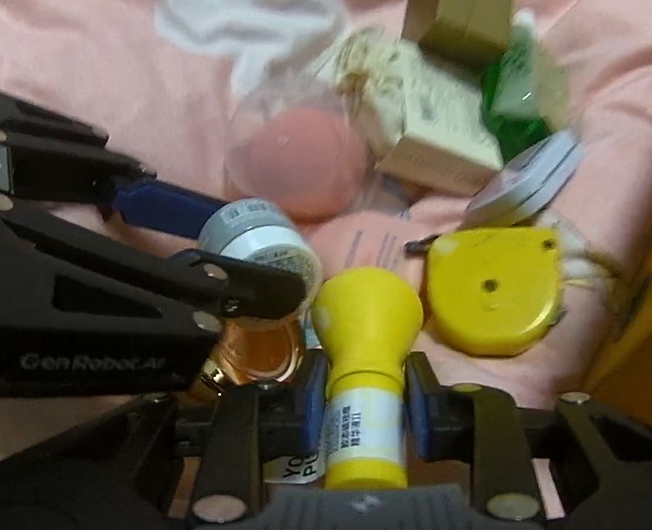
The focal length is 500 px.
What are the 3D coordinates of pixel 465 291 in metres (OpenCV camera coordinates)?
(0.052, 0.010, 0.182)

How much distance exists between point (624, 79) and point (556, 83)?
0.045 metres

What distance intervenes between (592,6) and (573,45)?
0.038 meters

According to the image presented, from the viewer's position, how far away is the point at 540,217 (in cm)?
19.7

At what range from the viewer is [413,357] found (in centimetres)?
13.0

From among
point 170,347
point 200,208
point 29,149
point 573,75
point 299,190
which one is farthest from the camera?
point 573,75

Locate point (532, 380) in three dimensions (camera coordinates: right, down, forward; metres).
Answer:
(0.076, 0.044, 0.171)

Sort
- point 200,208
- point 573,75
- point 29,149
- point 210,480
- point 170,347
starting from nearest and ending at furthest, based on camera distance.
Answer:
1. point 210,480
2. point 170,347
3. point 29,149
4. point 200,208
5. point 573,75

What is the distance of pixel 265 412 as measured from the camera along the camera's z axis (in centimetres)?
9.6

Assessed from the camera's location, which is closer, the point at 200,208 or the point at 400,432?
the point at 400,432

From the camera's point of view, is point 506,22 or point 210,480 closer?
point 210,480

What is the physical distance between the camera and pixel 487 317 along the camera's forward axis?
0.578ft

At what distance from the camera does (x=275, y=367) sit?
0.645 feet

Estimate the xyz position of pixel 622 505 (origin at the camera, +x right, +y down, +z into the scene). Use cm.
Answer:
(3.8, 3.2, 5.2)

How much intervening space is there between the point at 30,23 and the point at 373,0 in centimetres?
19.6

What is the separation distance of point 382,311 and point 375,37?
0.599ft

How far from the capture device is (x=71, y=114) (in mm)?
190

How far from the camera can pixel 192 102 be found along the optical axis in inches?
8.72

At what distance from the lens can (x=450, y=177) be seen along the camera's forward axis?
235mm

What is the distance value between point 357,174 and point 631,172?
0.135 m

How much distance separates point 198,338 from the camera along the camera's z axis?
106 mm

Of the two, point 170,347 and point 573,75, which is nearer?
point 170,347

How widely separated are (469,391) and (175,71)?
0.655 feet
